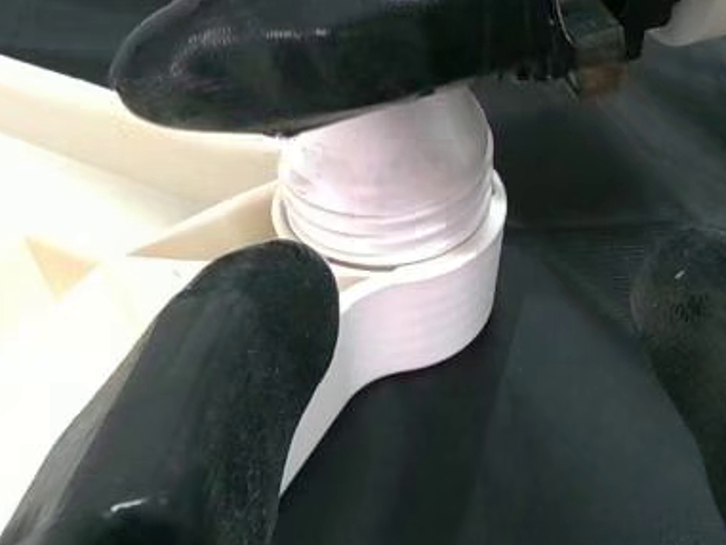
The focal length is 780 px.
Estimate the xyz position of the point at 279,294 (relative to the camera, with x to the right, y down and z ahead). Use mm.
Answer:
(-9, 2, 86)

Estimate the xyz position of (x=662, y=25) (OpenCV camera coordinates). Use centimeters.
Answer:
(5.0, -4.2, 12.6)

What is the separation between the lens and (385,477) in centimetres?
18.0

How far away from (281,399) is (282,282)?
0.01m

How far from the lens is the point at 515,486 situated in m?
0.17

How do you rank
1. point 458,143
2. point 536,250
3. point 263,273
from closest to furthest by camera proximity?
1. point 263,273
2. point 458,143
3. point 536,250

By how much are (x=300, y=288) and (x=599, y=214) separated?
16.8 centimetres

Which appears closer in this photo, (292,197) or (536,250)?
(292,197)

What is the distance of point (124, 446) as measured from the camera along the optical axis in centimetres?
6.2

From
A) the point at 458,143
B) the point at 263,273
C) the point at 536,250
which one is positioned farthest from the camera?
the point at 536,250

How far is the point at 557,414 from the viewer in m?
0.19

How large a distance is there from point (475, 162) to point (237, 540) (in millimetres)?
114

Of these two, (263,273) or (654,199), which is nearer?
(263,273)

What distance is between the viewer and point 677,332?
0.09m

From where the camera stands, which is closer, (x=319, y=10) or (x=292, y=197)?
(x=319, y=10)

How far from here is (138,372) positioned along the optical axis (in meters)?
0.07

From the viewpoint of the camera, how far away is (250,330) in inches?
3.07

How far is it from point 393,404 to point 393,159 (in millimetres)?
68

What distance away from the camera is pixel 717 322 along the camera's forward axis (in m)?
0.08

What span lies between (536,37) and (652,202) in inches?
5.05

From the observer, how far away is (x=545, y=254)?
0.23 meters

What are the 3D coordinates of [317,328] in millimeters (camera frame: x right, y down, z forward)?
(-5, 7, 94)

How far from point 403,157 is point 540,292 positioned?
0.08 metres
